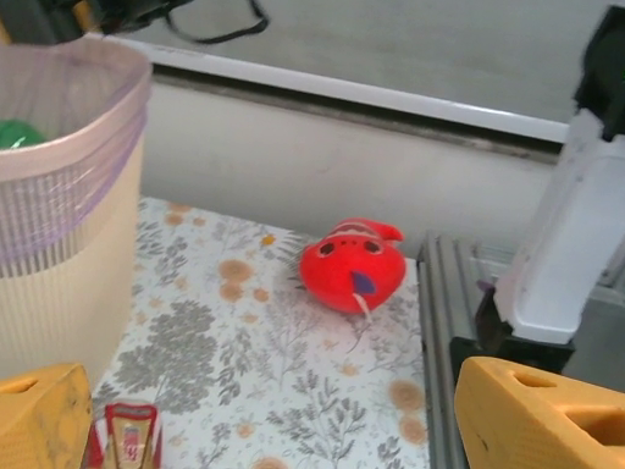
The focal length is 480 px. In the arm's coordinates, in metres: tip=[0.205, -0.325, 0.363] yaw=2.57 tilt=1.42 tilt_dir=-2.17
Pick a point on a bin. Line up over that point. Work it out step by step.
Bin: pixel (6, 247)
Where the gripper would land: below the image
Gap right in the image ≈ -0.155 m
Gap up in the image ≈ 0.182 m
Image right, in the arm's axes = (cos(yaw), sin(yaw)) = (cos(2.57), sin(2.57)) = (-0.841, 0.541)
Image up, in the arm's axes = (-sin(yaw), cos(yaw)) = (-0.541, -0.841)
Move = gap right · image right + gap up · image up = -0.155 · (-0.841, 0.541) + 0.182 · (-0.541, -0.841) = (0.032, -0.237) m
Goal = tip + move = (0.205, -0.325) + (0.032, -0.237) = (0.237, -0.562) m
Distance to move = √(0.032² + (-0.237)²) = 0.239 m
Lined up before the move (within 0.02 m)? 0.239 ≥ 0.02, so no
